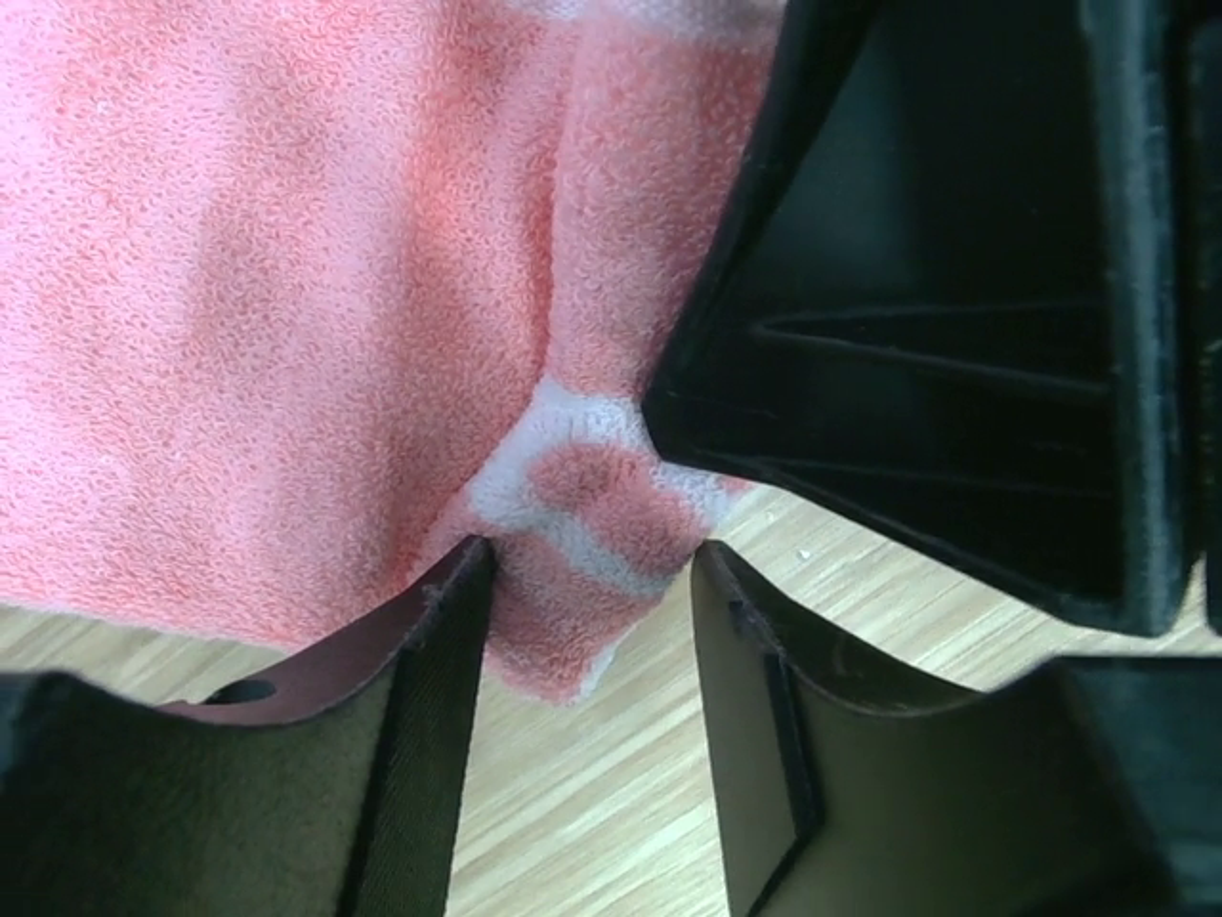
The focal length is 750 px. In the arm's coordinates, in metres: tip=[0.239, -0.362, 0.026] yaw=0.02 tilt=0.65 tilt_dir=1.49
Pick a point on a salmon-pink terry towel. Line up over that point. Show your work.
Salmon-pink terry towel: pixel (350, 262)
Going straight down, the gripper lands at: (595, 554)
Gap right in the picture ~ -0.045 m
Gap up in the picture ~ 0.056 m
Picture right, in the arm's axes = (cos(yaw), sin(yaw)) = (cos(0.02), sin(0.02)) = (1.000, 0.020)
Picture up, in the arm's axes = (-sin(yaw), cos(yaw)) = (-0.020, 1.000)
Move = gap right * picture right + gap up * picture up = -0.045 * (1.000, 0.020) + 0.056 * (-0.020, 1.000) = (-0.046, 0.055) m
New position = tip + move = (0.239, -0.362) + (-0.046, 0.055) = (0.193, -0.307) m
Distance to move = sqrt((-0.046)**2 + 0.055**2) = 0.072 m
Lined up before moving (within 0.02 m)? 0.072 >= 0.02, so no
